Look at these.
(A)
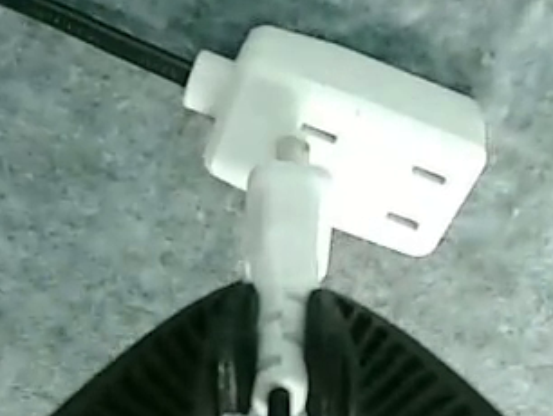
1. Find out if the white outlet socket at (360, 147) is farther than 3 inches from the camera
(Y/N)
Y
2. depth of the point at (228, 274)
7.4 inches
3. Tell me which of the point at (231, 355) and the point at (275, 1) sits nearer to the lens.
the point at (231, 355)
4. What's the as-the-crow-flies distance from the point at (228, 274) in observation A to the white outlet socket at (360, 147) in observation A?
2.1 inches
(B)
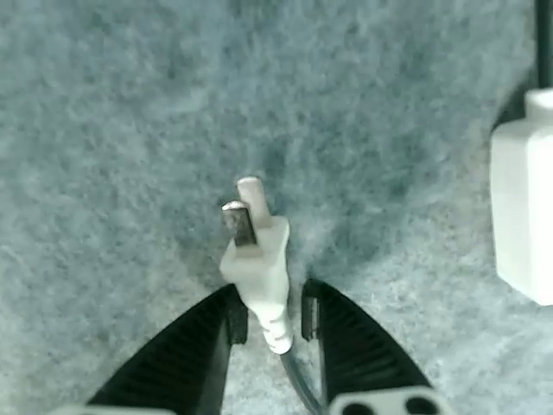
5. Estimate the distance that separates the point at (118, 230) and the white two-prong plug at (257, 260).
1.9 inches
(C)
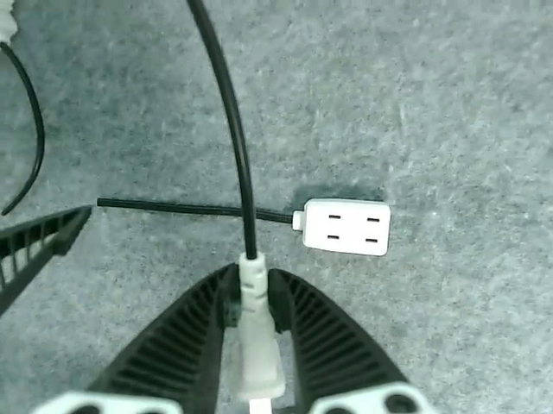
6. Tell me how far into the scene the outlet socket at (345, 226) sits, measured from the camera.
8.9 inches
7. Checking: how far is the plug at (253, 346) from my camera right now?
4.7 inches
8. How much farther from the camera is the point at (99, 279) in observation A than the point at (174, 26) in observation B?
3.6 inches
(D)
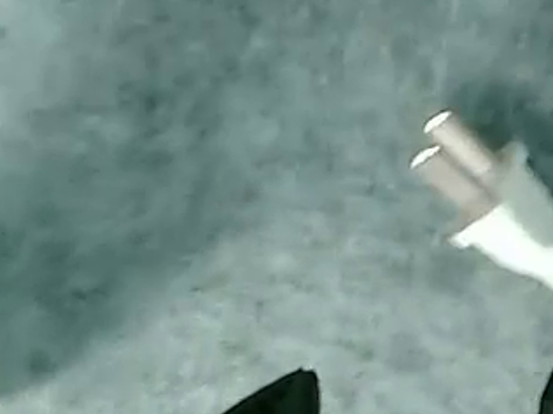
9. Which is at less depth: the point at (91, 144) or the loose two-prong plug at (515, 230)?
the loose two-prong plug at (515, 230)
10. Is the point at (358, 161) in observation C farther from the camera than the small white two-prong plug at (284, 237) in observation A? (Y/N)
Y
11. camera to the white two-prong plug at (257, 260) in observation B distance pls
4.1 inches
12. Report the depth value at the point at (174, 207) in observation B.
4.7 inches
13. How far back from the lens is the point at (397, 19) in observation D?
6.0 inches
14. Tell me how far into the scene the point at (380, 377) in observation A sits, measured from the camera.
4.2 inches
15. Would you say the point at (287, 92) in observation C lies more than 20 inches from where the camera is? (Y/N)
N
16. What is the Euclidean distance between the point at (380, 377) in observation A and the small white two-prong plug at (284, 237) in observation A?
1.2 inches
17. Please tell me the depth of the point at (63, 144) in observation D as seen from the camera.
7.1 inches
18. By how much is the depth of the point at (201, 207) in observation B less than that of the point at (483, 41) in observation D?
1.2 inches
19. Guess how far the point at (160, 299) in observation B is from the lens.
5.2 inches
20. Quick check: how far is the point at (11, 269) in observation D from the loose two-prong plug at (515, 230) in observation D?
4.6 inches
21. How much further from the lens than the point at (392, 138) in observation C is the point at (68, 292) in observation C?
1.7 inches
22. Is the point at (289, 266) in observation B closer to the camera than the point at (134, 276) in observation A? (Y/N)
Y
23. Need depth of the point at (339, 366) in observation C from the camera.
3.4 inches
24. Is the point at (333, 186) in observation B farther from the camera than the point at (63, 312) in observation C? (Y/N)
N
